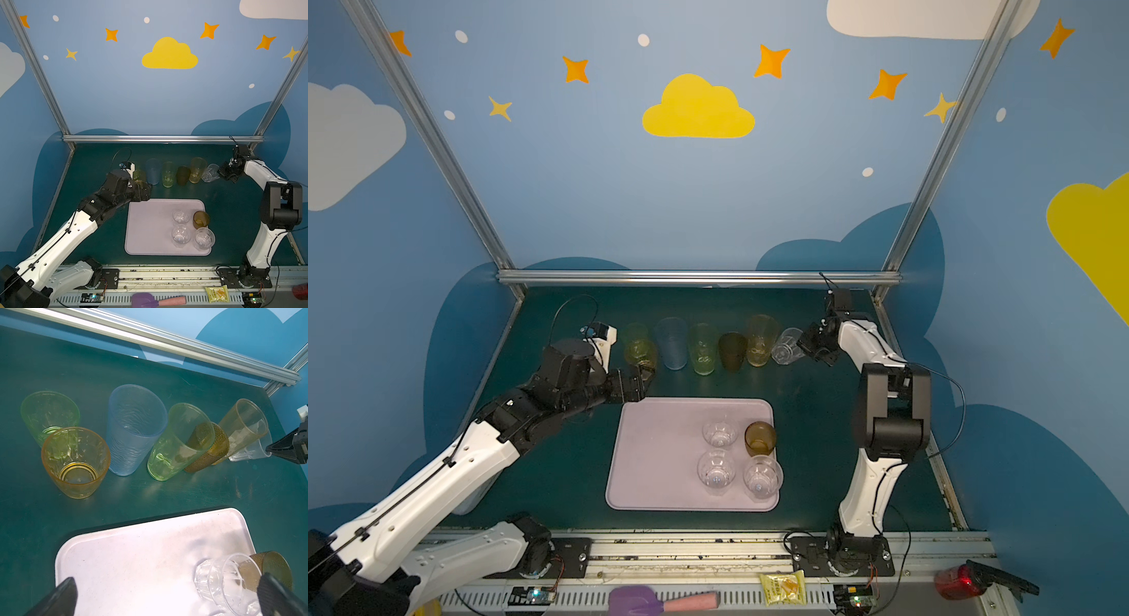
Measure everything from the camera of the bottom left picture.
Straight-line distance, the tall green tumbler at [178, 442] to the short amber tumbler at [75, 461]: 0.182m.
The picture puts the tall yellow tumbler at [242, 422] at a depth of 0.330m.
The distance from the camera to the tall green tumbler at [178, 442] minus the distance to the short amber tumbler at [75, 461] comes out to -0.061m.
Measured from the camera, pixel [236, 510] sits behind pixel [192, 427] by 0.089m.
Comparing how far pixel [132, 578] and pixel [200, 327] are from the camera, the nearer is pixel [132, 578].
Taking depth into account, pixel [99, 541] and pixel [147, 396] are 0.224m apart.
